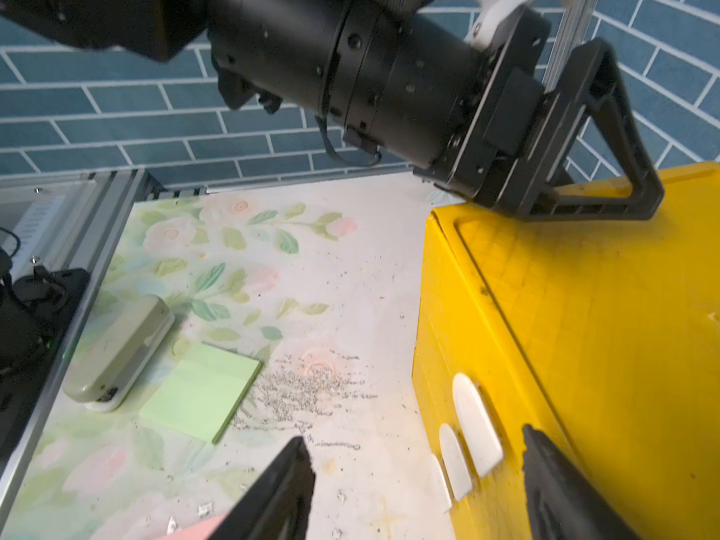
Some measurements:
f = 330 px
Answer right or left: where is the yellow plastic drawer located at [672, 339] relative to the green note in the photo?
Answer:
Right
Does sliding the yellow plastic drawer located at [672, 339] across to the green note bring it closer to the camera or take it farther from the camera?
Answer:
Farther
